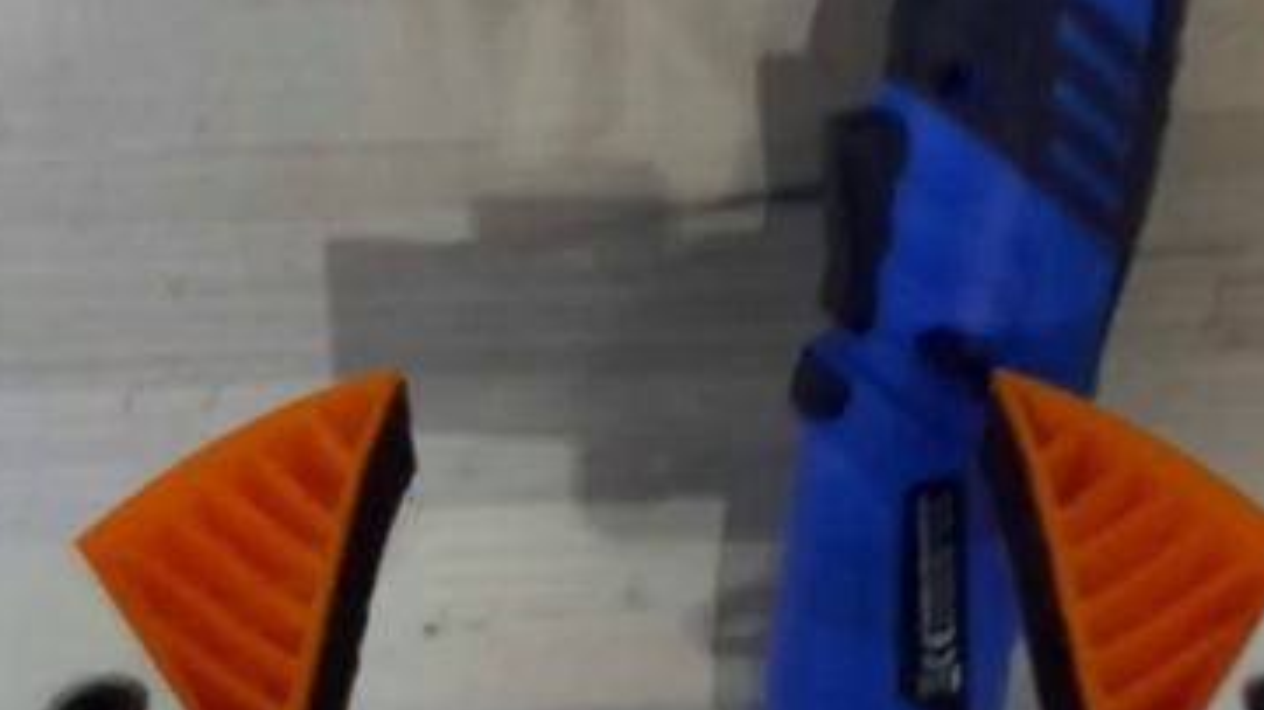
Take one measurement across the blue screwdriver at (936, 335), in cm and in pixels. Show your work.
Actual span ≈ 4.3 cm
Endpoints: (829, 315), (1097, 365)
Span in the image = √((1097 − 829)² + (365 − 315)²) = 273 px
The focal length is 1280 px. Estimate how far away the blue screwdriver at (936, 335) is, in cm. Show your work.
Distance from the camera = focal length × actual span / span in the image = 1280 × 4.3 / 273 = 20.2 cm
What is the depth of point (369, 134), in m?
0.224
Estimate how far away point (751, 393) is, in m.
0.243
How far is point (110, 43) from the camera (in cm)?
21.8
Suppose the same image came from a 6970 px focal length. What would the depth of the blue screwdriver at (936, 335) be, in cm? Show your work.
Distance from the camera = focal length × actual span / span in the image = 6970 × 4.3 / 273 = 109.8 cm
